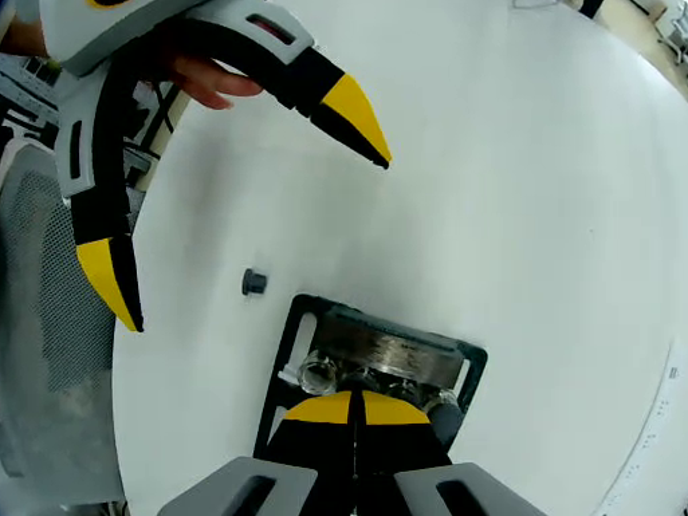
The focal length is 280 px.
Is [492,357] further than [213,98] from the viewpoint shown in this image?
Yes

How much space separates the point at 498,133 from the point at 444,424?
0.685 ft

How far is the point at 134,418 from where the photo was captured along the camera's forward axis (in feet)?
0.666

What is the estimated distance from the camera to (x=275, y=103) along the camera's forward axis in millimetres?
215

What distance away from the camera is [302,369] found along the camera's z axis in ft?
0.453

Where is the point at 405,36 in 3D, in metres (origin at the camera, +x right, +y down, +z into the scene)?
(0.058, -0.214, 0.209)

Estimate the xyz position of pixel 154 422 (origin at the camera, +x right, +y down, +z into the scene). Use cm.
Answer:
(-18.8, 16.3, 19.9)

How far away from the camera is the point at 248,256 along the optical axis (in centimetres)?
20.2

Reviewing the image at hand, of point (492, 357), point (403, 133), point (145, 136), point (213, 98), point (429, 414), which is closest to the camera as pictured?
point (429, 414)

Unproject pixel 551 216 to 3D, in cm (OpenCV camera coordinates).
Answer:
(16.0, -3.2, 17.5)

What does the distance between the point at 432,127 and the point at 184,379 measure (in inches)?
11.36

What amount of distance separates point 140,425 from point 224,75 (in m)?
0.322

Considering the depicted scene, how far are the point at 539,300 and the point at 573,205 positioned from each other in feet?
0.282

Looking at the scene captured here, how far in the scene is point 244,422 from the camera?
18.9 cm

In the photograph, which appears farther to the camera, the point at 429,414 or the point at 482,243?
the point at 482,243

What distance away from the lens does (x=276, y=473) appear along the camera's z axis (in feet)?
0.164

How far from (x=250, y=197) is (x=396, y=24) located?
0.742 feet

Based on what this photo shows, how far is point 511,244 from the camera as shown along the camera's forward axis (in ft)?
0.584

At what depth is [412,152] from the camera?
0.195 metres

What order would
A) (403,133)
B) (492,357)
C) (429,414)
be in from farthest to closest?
(403,133) → (492,357) → (429,414)

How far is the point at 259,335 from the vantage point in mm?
194

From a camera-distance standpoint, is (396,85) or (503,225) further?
(396,85)

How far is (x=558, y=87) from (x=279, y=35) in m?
0.266
